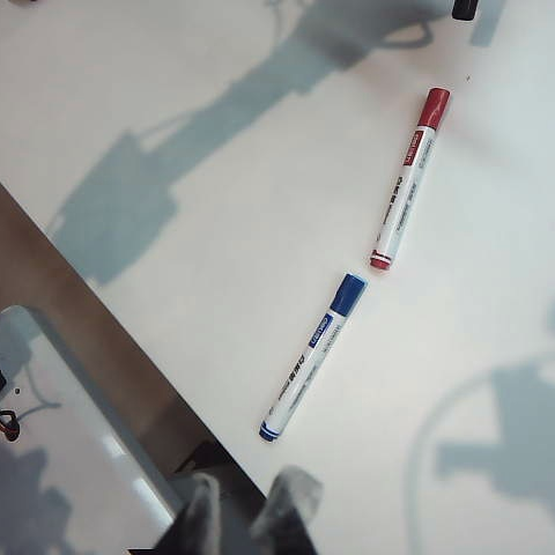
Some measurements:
Is the red-ended white marker at (407,184) left or right of the robot hand?
1. left
2. right
2
Along the approach direction, how far is the blue marker at (330,326) past the fingertips?
1. 17.4 centimeters
2. 26.3 centimeters
2
How far must I push the gripper forward so the fingertips line up with the red-ended white marker at (407,184)?
1. 57.2 centimeters
2. 31.9 centimeters
2
The blue marker at (330,326) sideways from the fingers: how far?
1. 3.1 centimeters left
2. 3.1 centimeters right
2
